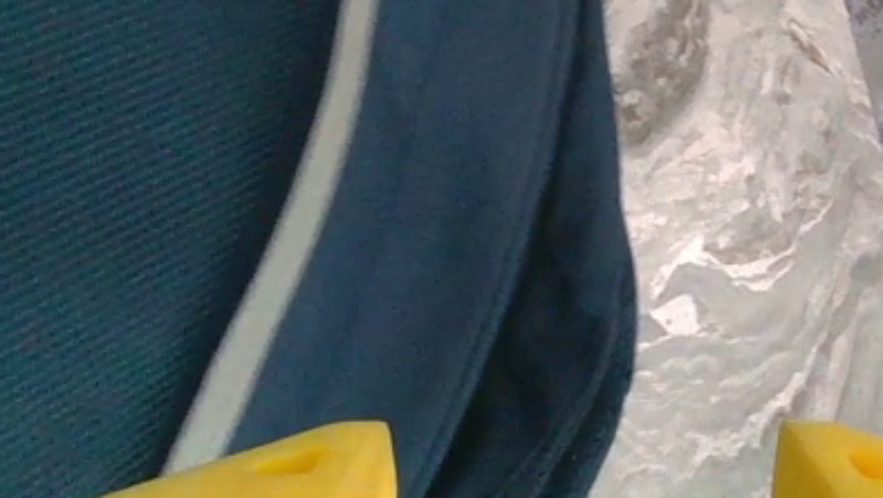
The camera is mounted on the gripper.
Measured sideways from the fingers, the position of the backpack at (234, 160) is 78 millimeters left.
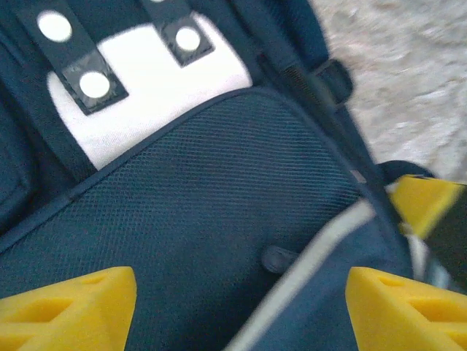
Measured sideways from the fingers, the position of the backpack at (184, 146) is 27 millimeters left.
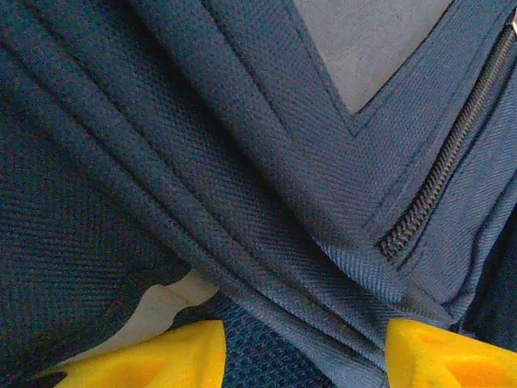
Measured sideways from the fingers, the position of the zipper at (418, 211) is 36 millimeters right.
